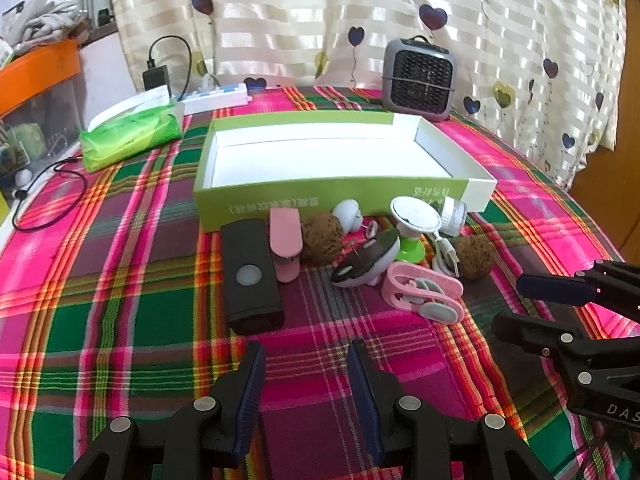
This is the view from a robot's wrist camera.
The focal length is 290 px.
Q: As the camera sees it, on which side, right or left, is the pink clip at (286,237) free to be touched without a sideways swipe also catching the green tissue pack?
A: right
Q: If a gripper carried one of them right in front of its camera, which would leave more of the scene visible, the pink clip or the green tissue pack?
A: the pink clip
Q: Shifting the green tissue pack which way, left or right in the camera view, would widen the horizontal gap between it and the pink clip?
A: left
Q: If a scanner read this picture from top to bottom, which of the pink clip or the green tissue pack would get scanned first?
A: the green tissue pack
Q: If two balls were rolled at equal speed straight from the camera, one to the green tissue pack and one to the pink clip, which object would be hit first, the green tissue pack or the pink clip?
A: the pink clip
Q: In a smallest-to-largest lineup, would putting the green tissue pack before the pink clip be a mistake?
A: yes
